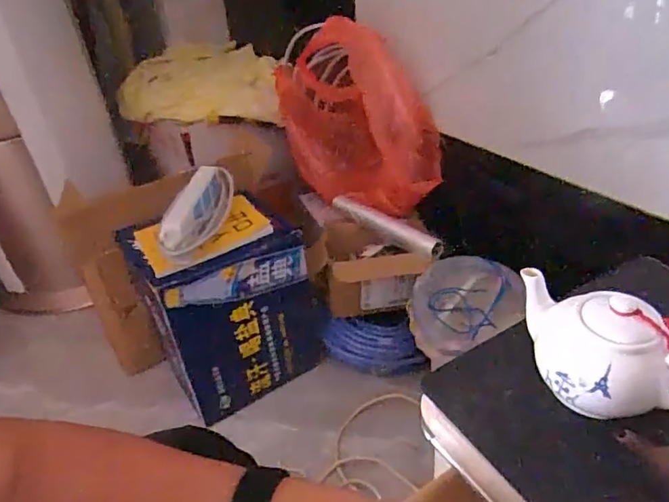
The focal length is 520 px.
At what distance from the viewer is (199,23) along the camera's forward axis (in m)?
1.647

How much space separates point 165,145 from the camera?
4.279ft

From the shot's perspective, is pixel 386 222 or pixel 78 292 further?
pixel 78 292

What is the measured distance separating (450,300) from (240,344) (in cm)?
36.4

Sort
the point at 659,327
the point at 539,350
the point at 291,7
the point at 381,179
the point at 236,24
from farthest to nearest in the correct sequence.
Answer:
the point at 236,24 → the point at 291,7 → the point at 381,179 → the point at 539,350 → the point at 659,327

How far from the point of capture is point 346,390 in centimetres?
98.5

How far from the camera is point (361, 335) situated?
978 mm

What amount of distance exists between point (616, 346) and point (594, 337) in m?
0.018

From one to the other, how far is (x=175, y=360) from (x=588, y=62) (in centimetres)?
81.2

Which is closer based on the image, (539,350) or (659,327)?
(659,327)

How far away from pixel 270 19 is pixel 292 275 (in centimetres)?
94.1

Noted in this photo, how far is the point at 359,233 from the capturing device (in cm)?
103.2

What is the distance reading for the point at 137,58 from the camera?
1.423m

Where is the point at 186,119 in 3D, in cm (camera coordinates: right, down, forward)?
(-35.2, -31.2, 125.2)

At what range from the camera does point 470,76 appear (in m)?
0.906

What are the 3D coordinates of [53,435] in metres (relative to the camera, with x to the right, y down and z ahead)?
(-0.165, 0.108, 0.309)

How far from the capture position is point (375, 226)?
1.003 meters

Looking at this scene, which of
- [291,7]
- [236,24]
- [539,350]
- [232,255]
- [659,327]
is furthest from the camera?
[236,24]

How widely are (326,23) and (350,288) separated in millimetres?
528

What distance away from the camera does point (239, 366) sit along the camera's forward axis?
3.029 ft

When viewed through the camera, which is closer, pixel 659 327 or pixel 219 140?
pixel 659 327

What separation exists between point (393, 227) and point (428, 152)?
0.167 metres

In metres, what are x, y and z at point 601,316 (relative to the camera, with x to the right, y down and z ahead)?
(0.221, 0.054, 0.430)
